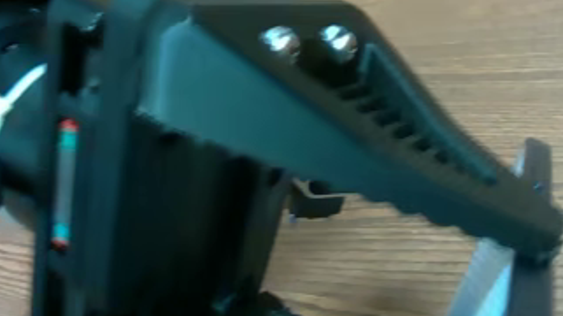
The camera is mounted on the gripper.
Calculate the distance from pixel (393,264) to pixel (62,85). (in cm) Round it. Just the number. 24
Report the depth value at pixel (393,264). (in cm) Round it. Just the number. 32
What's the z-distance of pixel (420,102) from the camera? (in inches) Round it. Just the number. 5
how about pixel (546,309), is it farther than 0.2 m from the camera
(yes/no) no
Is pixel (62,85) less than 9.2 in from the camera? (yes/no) yes
